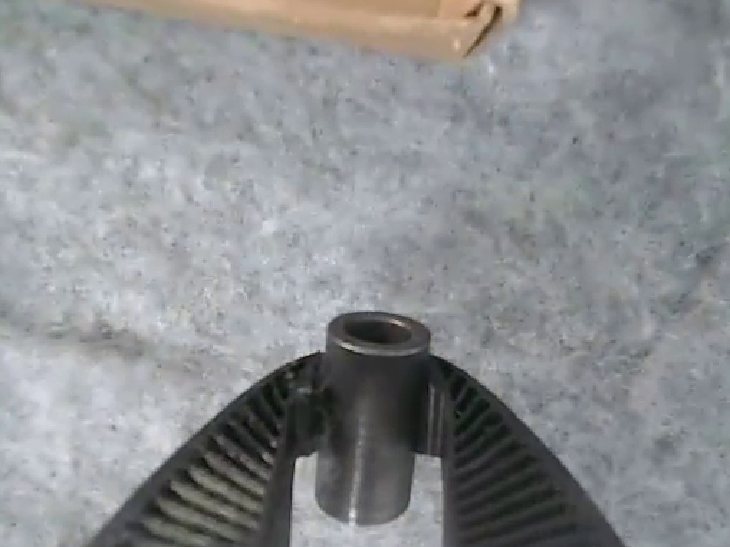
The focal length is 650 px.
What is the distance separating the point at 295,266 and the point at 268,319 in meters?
0.014

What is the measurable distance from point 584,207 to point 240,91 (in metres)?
0.079

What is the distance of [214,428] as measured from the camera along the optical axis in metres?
0.104

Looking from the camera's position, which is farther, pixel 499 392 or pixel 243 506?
pixel 499 392

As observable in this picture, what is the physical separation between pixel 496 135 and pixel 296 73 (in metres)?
0.045

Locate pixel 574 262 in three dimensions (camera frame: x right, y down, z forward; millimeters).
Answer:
(46, -3, 142)

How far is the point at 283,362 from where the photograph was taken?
5.93 inches

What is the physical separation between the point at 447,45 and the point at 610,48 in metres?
0.053

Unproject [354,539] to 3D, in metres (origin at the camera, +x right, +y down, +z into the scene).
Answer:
(-0.002, 0.063, 0.156)

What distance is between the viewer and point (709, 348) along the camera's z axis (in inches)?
5.59

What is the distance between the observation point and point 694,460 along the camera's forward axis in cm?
14.6

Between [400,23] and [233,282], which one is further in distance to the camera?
[233,282]

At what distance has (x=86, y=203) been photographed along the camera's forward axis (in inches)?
5.85

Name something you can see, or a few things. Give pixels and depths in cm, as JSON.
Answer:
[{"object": "cardboard box", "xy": [301, 13], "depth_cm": 10.6}, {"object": "upright sleeve", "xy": [374, 429], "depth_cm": 11.5}]

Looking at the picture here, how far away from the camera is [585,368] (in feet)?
0.476

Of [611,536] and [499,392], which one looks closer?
[611,536]

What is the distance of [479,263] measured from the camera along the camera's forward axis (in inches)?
5.65

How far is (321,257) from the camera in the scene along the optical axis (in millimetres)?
146
